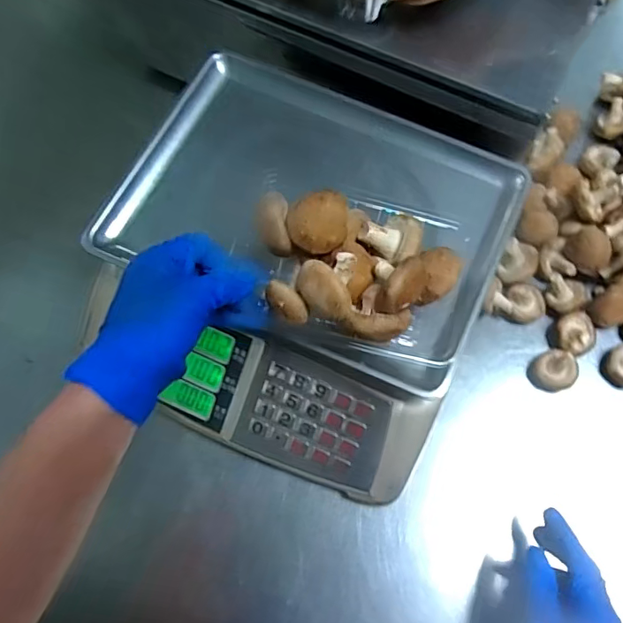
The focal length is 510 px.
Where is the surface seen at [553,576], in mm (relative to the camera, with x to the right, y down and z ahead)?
(187, 207, 361)

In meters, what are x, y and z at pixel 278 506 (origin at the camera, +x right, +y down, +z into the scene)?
(-0.029, 0.190, 0.496)

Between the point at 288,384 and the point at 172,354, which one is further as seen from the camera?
the point at 288,384

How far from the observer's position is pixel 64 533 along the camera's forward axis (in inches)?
13.08

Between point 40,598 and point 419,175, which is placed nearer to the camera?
point 40,598

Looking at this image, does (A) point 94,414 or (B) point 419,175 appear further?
(B) point 419,175

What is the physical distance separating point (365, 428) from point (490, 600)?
0.211 m

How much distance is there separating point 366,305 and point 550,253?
27.3 cm

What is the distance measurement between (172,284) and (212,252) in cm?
4.5

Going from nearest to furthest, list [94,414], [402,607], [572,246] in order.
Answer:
[94,414], [402,607], [572,246]

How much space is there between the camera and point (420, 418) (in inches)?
17.40

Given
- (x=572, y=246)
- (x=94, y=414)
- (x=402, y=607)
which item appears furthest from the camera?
(x=572, y=246)

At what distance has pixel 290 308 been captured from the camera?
0.379 meters

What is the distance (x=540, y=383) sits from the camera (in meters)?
0.502

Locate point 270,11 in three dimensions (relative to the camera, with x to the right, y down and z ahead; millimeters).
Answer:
(-35, -299, 551)

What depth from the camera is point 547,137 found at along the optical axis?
58.8 cm

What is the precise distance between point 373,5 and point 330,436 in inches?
15.13

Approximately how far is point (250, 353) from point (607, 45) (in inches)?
26.72

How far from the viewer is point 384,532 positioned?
18.75 inches

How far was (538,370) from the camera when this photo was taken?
1.643 ft

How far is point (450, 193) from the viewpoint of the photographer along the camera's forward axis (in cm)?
49.3

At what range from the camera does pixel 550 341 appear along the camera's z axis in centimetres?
52.7

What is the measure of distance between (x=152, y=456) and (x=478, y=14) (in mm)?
539
